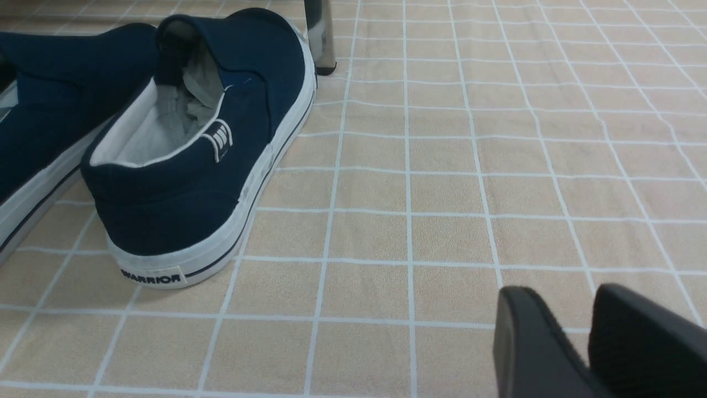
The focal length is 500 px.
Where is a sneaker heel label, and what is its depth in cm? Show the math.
Pixel: (165, 275)
Endpoints: (123, 275), (184, 276)
Size in pixels = √((184 − 123)² + (276 − 275)²) = 61 px
Physical size ≈ 3.2 cm
Distance from the camera = focal length × physical size ÷ size in pixels = 500 × 3.2 ÷ 61 = 26.2 cm
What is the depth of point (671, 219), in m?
0.299
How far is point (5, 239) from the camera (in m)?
0.277
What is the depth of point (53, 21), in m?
0.520
